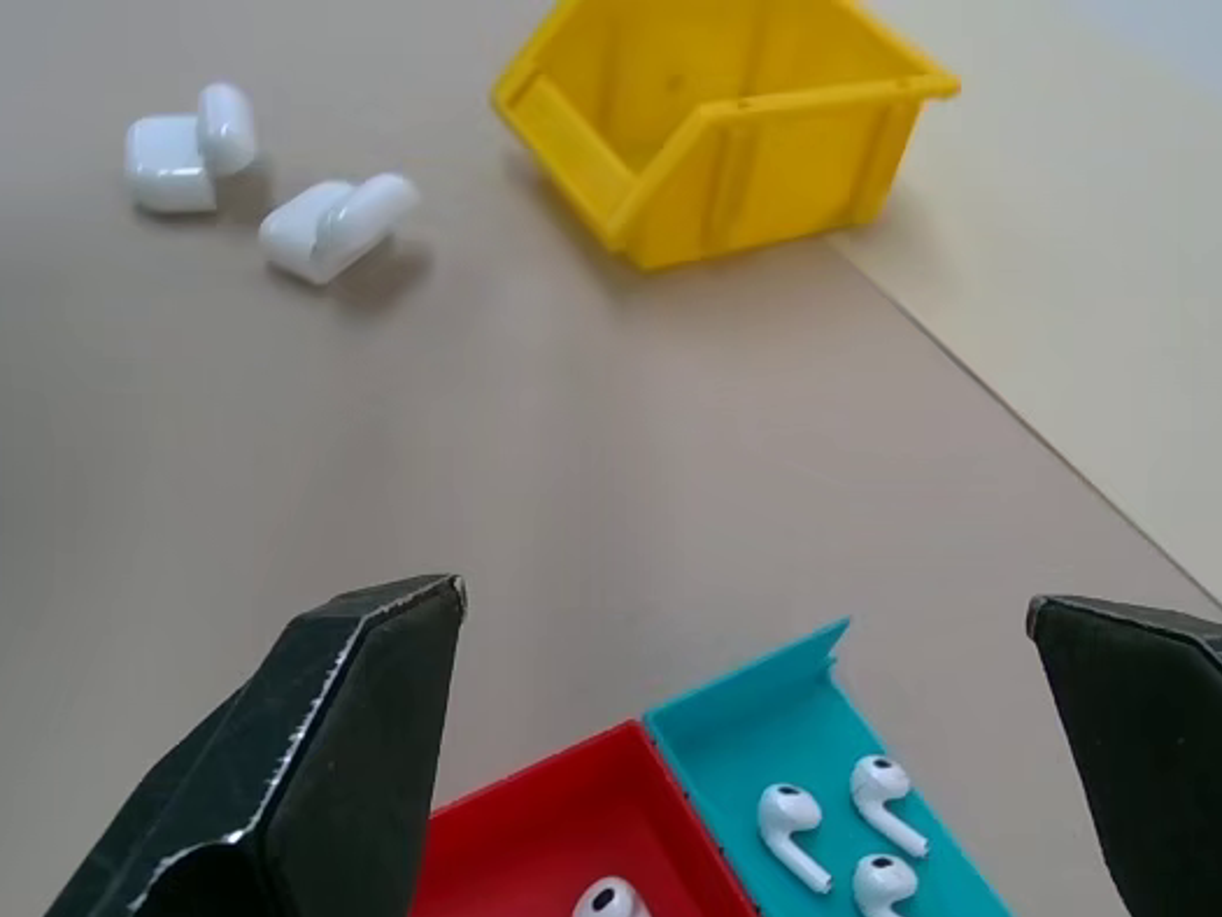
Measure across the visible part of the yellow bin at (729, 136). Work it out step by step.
Physical span ≈ 17.7 cm
Endpoints: (515, 136), (911, 136)
Span in pixels = 911 - 515 = 396 px
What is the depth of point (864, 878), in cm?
23.7
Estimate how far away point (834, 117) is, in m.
0.385
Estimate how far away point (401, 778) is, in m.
0.078
